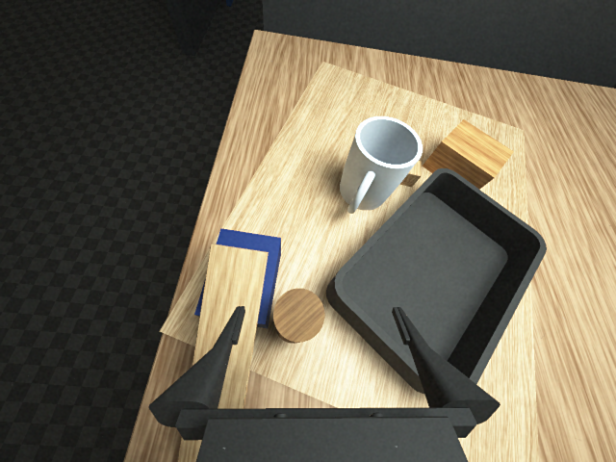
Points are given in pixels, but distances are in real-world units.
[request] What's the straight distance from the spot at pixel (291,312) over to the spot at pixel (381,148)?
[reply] ~9.7in
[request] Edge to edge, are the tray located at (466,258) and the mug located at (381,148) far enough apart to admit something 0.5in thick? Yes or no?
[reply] yes
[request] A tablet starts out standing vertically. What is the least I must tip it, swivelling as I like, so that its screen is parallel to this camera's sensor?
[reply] ~64 degrees
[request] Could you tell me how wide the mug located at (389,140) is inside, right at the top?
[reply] ~2.6in
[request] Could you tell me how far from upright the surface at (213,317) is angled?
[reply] ~64 degrees
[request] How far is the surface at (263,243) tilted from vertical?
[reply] ~90 degrees
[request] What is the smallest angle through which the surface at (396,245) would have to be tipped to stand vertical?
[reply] ~90 degrees
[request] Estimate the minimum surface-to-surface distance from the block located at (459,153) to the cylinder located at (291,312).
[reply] ~11.4in
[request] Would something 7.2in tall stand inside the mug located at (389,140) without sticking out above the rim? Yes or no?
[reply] no
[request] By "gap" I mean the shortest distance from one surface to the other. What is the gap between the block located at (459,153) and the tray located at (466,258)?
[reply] ~1.2in
